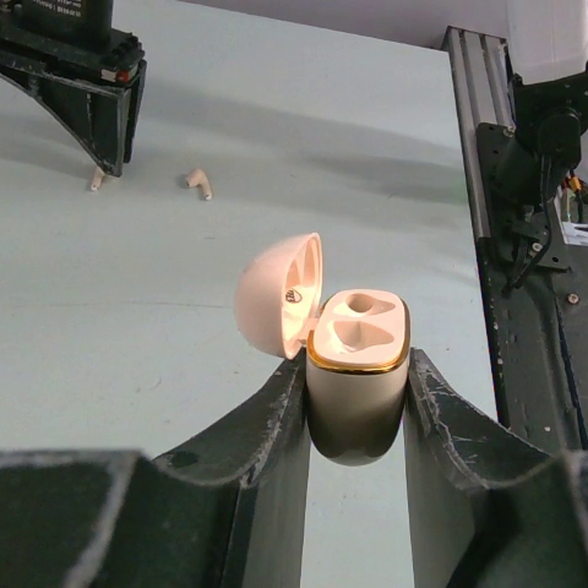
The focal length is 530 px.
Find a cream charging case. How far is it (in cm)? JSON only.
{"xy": [350, 331], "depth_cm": 11.6}
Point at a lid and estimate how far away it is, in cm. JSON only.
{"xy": [278, 287], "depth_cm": 10.8}
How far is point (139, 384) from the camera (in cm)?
35.3
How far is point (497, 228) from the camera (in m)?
0.492
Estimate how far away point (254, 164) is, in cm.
49.2
